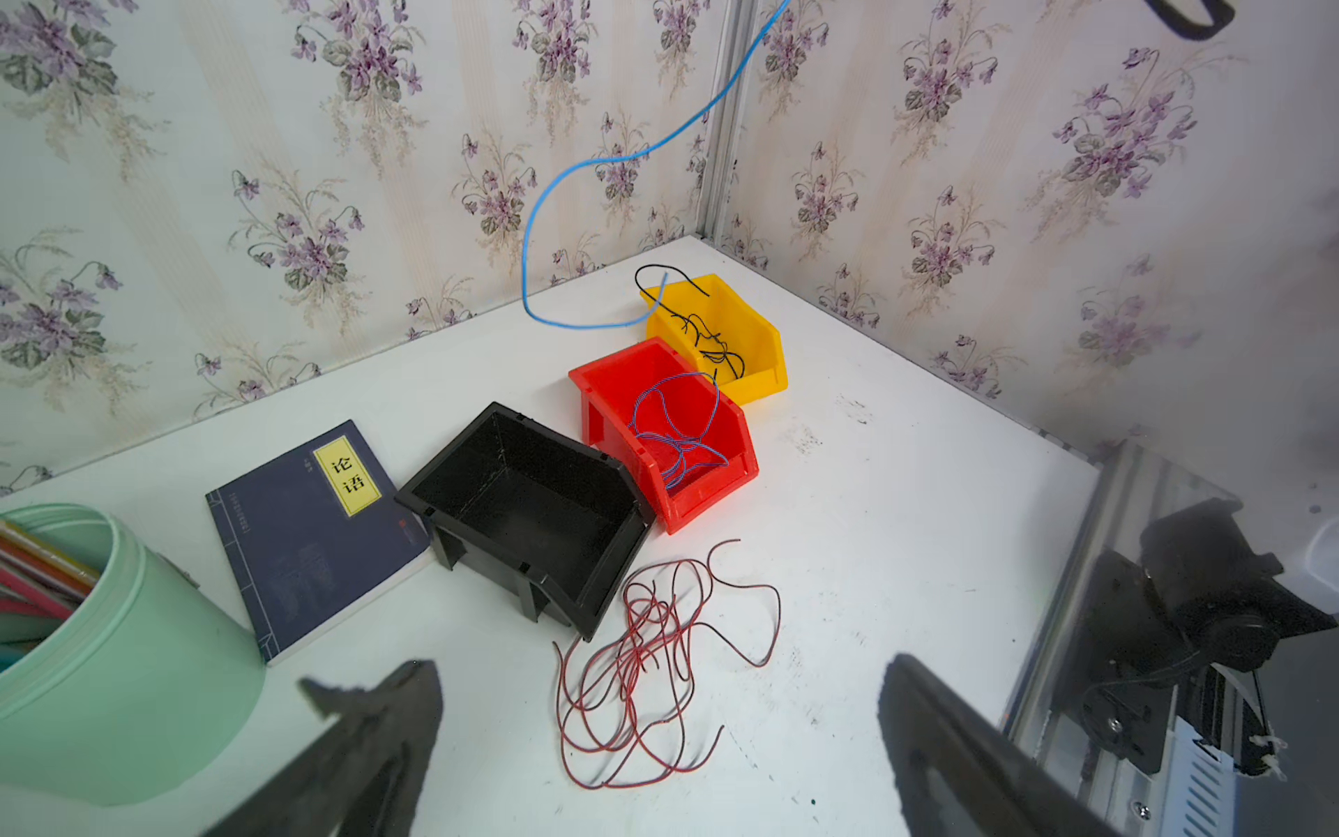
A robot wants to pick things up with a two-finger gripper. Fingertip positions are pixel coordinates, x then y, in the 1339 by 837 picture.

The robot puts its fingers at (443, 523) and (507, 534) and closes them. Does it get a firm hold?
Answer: No

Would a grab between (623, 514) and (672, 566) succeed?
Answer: No

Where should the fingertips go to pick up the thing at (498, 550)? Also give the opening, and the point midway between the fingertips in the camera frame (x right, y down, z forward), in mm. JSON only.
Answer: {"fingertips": [[471, 591], [507, 542]], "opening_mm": 44, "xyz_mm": [-133, 112, 367]}

